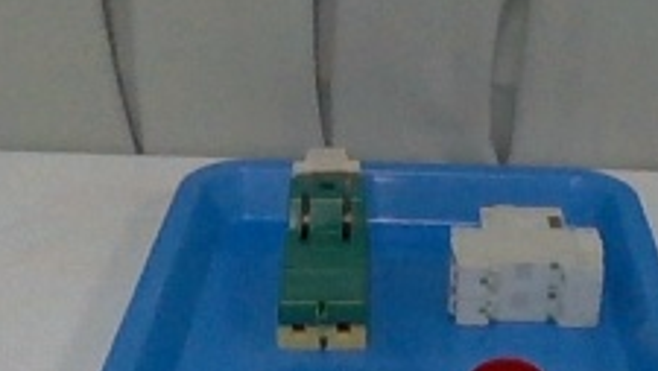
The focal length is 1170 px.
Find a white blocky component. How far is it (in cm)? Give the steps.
Position in the image: (527, 267)
Opposite edges: (454, 265), (600, 265)
Span in the image = 600 - 454 = 146 px
True span ≈ 7.3 cm
Depth = focal length × true span / span in the image = 1170 × 7.3 / 146 = 58.5 cm
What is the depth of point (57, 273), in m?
0.635
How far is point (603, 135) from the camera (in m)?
0.728
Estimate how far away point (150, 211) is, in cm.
69.5
